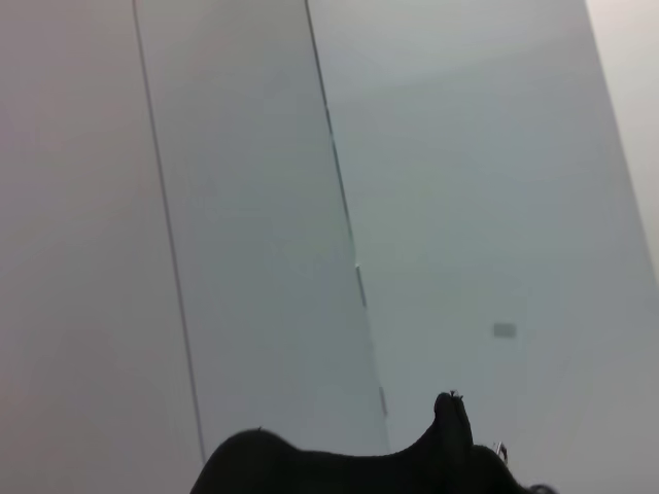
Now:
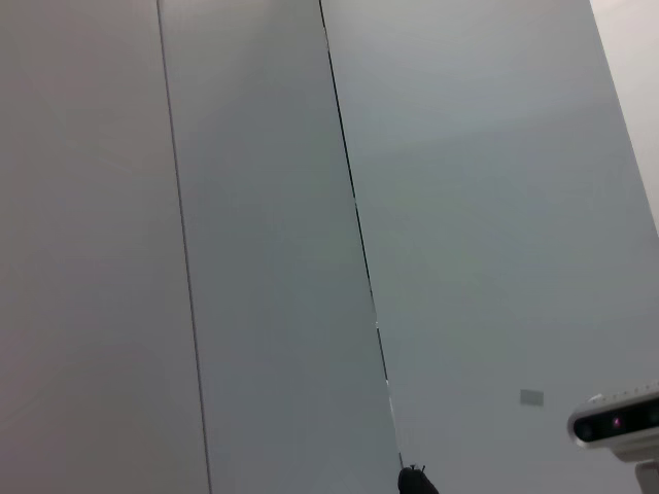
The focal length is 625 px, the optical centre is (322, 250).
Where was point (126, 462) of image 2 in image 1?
[119, 403]
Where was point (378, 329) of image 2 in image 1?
[358, 268]
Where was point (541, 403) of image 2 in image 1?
[513, 335]
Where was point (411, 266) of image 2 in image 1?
[390, 207]
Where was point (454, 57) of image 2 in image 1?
out of view
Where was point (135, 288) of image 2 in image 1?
[118, 237]
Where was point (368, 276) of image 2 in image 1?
[348, 218]
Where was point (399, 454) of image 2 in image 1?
[380, 388]
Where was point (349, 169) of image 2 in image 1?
[327, 111]
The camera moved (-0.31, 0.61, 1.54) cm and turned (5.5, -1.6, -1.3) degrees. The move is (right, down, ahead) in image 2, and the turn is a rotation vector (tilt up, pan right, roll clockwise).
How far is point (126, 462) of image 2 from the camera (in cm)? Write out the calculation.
In image 1: (119, 403)
Lens distortion: small
Corrected for the turn = (119, 403) rotated by (-5.5, 1.6, 1.3) degrees = (129, 462)
Shift in x = 129 − 126 = 3 px, too small to triangulate
Estimated depth ≈ 52.3 cm
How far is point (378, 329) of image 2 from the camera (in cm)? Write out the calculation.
In image 1: (358, 268)
Lens distortion: small
Corrected for the turn = (358, 268) rotated by (-5.5, 1.6, 1.3) degrees = (375, 330)
Shift in x = 375 − 378 = -3 px, too small to triangulate
Estimated depth ≈ 97.2 cm
